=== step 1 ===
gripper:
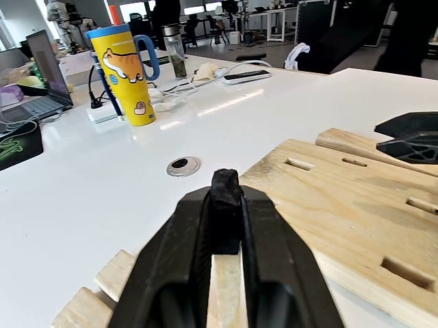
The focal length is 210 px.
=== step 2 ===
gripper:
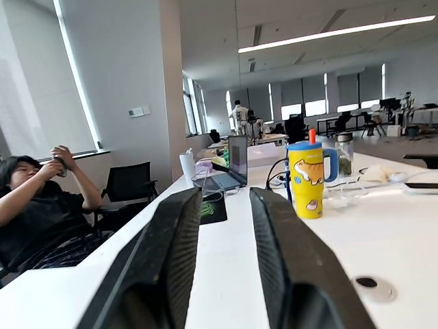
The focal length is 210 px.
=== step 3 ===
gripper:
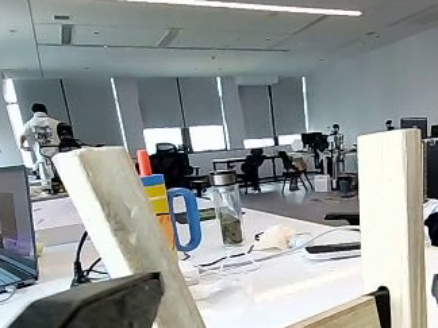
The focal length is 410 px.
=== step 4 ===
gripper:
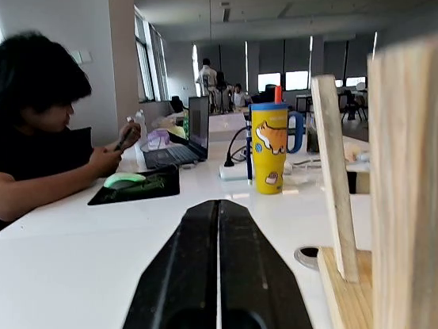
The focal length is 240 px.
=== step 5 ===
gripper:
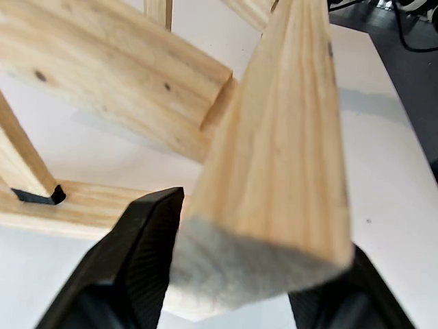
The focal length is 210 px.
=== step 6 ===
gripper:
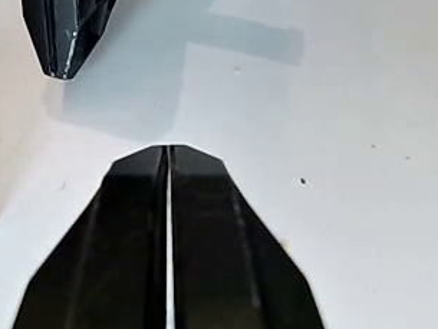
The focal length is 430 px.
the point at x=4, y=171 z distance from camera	131 mm
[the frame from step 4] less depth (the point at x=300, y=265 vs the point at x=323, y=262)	The point at x=323, y=262
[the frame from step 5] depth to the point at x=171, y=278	74 mm
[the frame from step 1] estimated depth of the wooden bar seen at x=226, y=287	96 mm
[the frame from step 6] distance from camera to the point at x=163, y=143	139 mm
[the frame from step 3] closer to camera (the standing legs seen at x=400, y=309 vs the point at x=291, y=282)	The standing legs seen at x=400, y=309
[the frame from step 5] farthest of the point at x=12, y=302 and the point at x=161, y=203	The point at x=12, y=302
